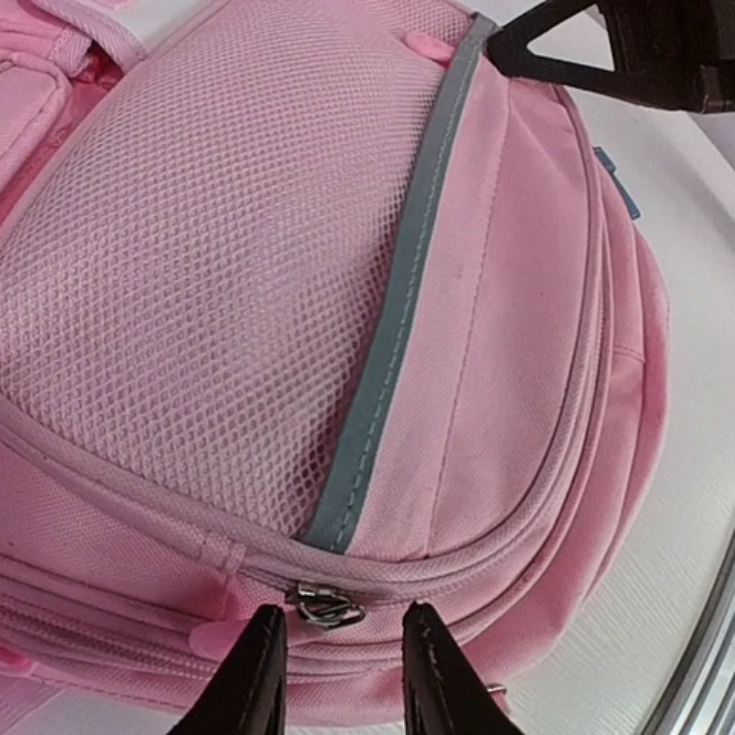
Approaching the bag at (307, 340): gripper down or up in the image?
Up.
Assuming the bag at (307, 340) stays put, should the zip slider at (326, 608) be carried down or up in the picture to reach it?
Up.
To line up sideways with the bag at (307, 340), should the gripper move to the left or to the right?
Left.
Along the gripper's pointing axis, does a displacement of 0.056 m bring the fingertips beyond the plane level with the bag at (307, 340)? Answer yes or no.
Yes.
